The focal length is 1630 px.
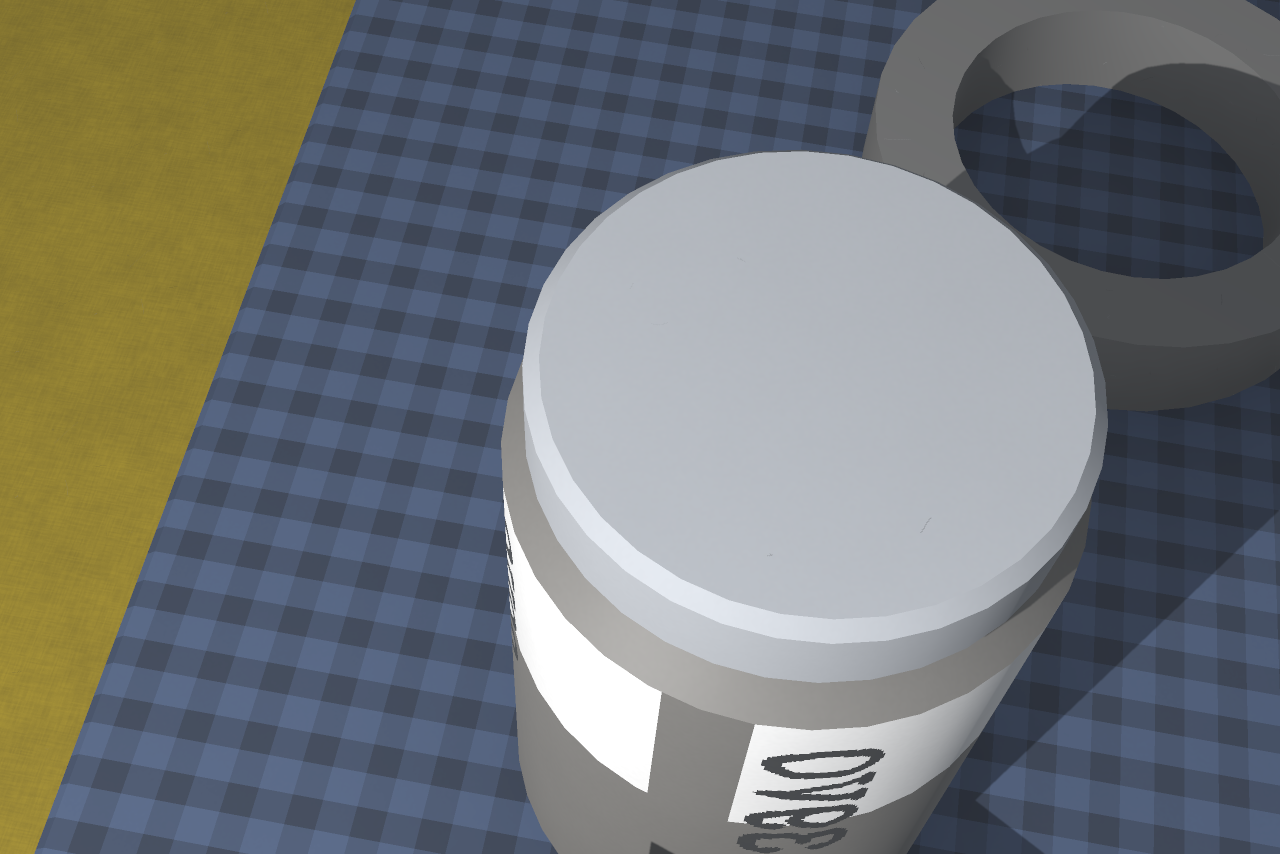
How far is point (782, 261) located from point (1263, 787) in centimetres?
16.5

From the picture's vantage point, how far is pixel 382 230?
1.181ft

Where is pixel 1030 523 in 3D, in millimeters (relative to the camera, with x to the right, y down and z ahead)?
(44, 11, 184)

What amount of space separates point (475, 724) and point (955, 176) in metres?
0.151

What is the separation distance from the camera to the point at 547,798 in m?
0.266

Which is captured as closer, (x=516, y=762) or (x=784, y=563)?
(x=784, y=563)

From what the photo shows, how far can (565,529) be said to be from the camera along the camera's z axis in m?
0.190

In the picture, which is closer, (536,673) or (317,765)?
(536,673)

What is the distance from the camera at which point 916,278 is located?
202mm

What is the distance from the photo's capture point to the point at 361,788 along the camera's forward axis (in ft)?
0.965

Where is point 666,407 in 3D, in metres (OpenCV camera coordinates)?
(0.003, -0.002, 0.190)

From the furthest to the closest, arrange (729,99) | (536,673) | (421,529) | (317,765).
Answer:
(729,99)
(421,529)
(317,765)
(536,673)

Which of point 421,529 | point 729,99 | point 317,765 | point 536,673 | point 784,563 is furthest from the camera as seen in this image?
point 729,99

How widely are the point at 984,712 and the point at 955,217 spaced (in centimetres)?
6.5

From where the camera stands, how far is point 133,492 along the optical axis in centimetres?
136.0

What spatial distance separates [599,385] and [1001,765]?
14.8 cm

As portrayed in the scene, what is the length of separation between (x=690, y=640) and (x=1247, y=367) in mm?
197

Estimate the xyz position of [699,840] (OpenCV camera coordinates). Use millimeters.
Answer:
(8, 59, 232)

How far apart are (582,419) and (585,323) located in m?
0.014

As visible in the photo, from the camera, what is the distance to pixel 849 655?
0.593 ft

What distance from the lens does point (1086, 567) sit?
0.324 meters

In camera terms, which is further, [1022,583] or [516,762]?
[516,762]

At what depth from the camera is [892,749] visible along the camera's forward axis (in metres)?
0.202
